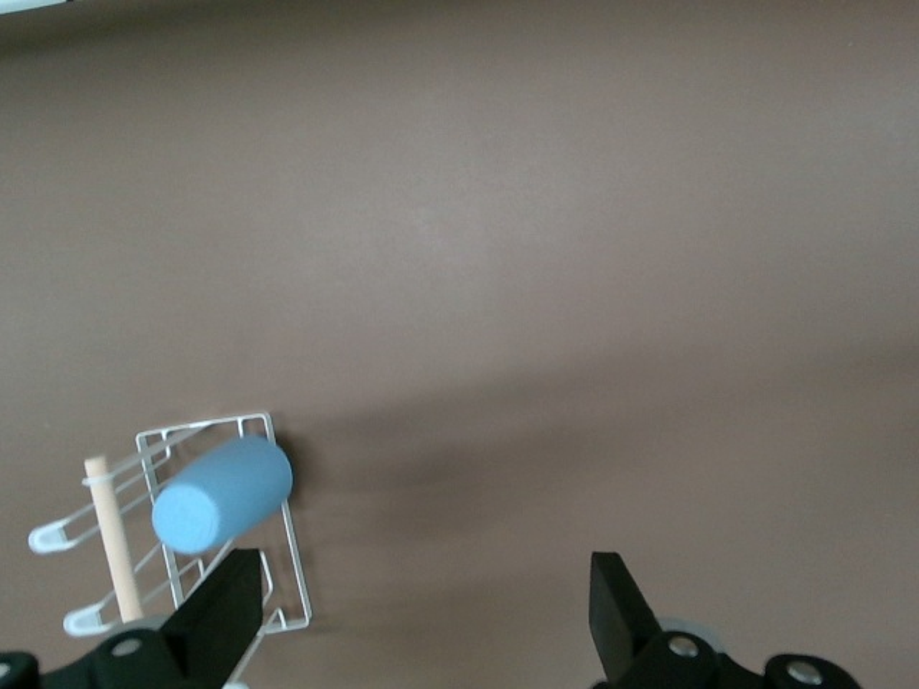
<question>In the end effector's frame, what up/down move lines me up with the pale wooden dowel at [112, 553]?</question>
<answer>Down: 110 mm</answer>
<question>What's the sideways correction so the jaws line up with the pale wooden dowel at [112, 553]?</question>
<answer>Left: 251 mm</answer>
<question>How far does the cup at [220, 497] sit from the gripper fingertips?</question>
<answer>327 mm</answer>
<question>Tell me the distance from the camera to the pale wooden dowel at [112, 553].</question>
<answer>410 mm</answer>
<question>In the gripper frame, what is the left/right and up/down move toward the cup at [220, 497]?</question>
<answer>Left: 181 mm and down: 76 mm</answer>
